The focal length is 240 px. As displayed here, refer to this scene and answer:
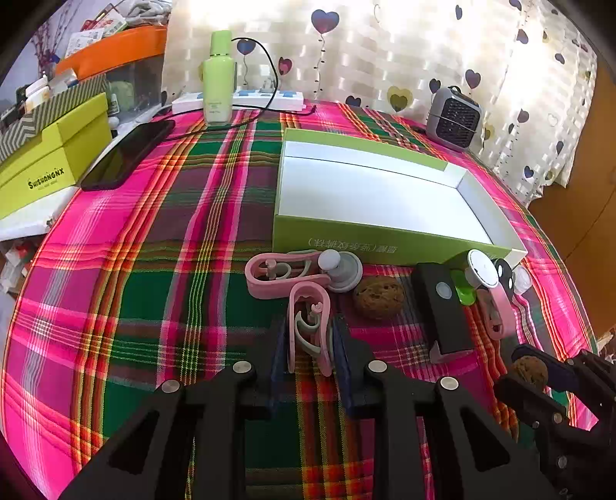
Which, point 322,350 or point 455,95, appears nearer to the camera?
point 322,350

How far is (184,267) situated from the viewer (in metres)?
0.141

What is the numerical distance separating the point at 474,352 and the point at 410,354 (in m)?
0.057

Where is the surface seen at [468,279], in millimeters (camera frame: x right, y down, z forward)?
(117, 13, 144)

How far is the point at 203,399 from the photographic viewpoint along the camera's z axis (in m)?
0.064

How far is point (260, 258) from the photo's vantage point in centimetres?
13.4

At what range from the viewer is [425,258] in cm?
15.9

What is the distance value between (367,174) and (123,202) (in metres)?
0.257

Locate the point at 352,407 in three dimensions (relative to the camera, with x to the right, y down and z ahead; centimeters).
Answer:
(1.4, 4.7, 6.5)

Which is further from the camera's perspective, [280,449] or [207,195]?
[207,195]

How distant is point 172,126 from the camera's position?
266mm

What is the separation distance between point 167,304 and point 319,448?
117 millimetres

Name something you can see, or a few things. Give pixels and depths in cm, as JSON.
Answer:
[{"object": "open green box", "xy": [379, 192], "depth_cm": 22.4}, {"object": "black case", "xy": [443, 308], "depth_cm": 12.5}, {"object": "green-and-white knob", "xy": [476, 273], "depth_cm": 13.3}, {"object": "phone", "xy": [127, 154], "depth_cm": 21.0}, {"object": "pink clip", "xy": [310, 329], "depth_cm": 11.9}, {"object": "green bottle", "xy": [218, 79], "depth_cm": 23.8}]

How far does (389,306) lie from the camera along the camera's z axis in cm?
12.3

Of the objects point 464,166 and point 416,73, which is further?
point 416,73

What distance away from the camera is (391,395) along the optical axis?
0.062 meters

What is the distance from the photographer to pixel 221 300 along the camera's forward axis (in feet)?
0.431

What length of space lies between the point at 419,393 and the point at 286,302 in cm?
9.1
